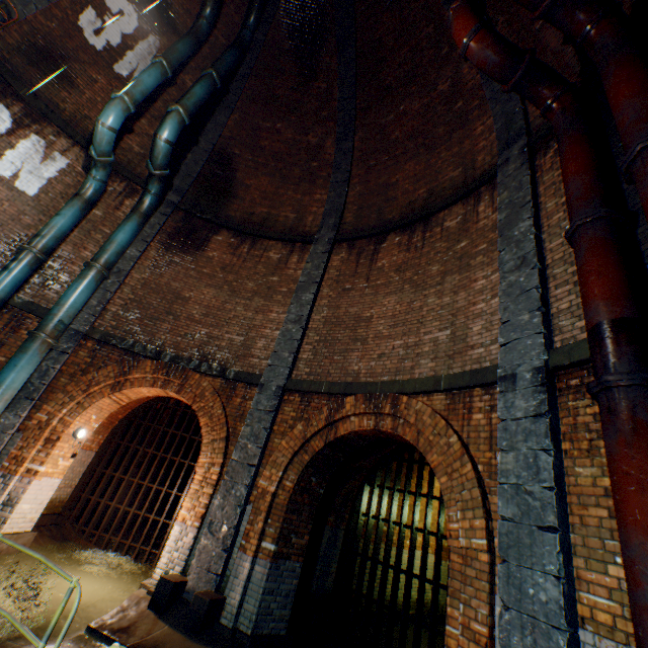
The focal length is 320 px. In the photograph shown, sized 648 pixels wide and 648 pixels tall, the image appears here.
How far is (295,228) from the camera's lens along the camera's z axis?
437 inches

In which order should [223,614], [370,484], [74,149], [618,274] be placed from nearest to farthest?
[618,274] < [223,614] < [370,484] < [74,149]

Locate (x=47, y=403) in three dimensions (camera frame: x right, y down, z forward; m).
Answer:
(-6.39, 1.83, 7.47)

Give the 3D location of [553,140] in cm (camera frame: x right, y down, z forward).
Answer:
(429, -343, 605)

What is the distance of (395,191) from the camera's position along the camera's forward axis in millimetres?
10070

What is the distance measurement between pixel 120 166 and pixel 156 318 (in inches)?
203

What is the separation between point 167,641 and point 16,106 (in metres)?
12.6

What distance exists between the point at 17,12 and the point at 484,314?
12.8 meters

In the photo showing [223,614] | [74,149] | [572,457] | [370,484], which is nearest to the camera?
[572,457]

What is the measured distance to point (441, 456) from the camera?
485cm

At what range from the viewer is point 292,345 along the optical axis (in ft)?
27.2

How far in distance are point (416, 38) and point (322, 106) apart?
11.6 ft

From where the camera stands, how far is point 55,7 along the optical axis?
9.01m

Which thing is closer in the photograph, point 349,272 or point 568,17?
point 568,17

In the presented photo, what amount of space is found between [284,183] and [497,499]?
11375 mm

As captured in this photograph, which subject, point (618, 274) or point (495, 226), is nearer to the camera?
point (618, 274)

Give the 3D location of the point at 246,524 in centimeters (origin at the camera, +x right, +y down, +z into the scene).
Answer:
(-151, 392, 632)

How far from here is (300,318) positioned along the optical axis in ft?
28.7

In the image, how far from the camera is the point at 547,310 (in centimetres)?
455

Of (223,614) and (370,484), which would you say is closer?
(223,614)

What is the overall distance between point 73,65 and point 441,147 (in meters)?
11.1

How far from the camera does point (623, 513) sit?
246 cm

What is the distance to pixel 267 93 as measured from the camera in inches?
472
